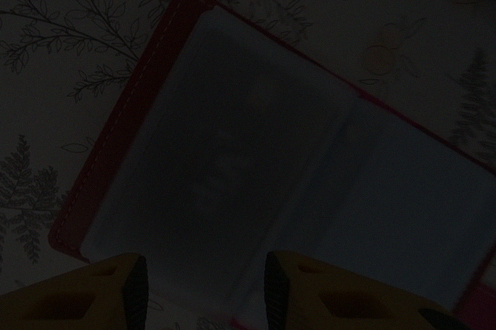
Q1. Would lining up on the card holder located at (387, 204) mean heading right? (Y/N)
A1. Y

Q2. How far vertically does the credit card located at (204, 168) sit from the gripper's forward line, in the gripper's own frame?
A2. 0.006m up

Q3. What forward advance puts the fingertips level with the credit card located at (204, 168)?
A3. 0.042m

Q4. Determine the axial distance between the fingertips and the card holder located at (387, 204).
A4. 0.045m

